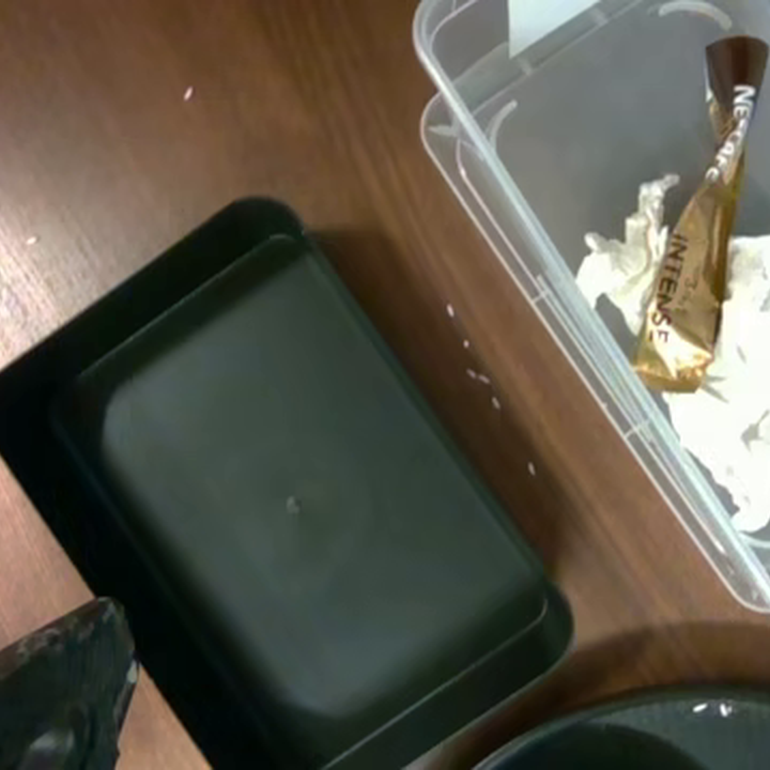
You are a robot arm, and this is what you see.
In the wrist camera image, does the white tissue @ (766, 405) need to be moved right or left to be at the black rectangular tray @ (264, 501)?
Left.
Which way along the left-right axis of the frame is the hand from the brown wrapper @ (681, 324)?
Left.
Say whether the brown wrapper @ (681, 324) appears up or down from the black rectangular tray @ (264, 501) in the image.
Up.
Would the fingertips undershoot the white tissue @ (766, 405) if the gripper advanced 400 mm? Yes or no?
No.
